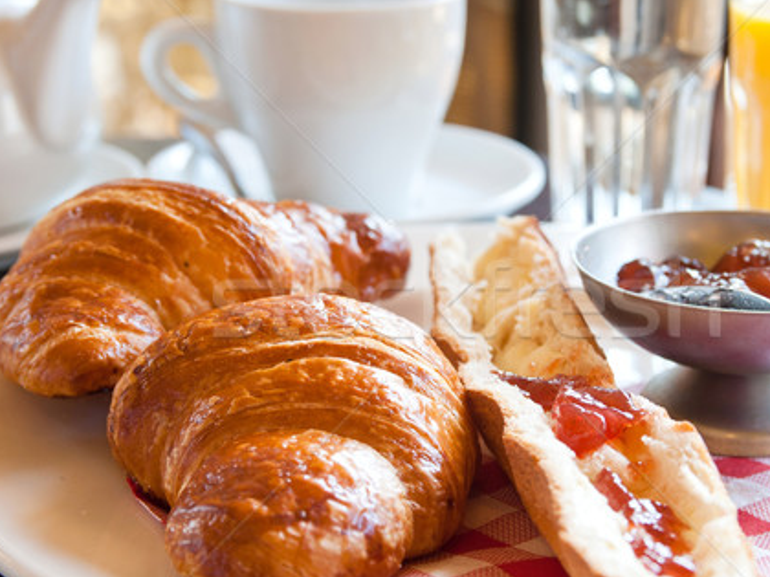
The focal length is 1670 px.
Input: Which has the larger distance to the camera, the white coffee cup at <329, 76> or the metal jam bowl at <739, 343>? Use a full sentence.
Output: Of the white coffee cup at <329, 76> and the metal jam bowl at <739, 343>, the more distant from the viewpoint is the white coffee cup.
Input: Nearer to camera: the white saucer at <448, 180>, or the jam spread on bread at <596, 431>? Use a full sentence.
Output: In this photo, of the white saucer at <448, 180> and the jam spread on bread at <596, 431>, the one closer to the camera is the jam spread on bread.
Input: Length of the white saucer at <448, 180> (longest side)? Use a full sentence.
Output: Measured along its longest side, the white saucer at <448, 180> is about 15.2 cm.
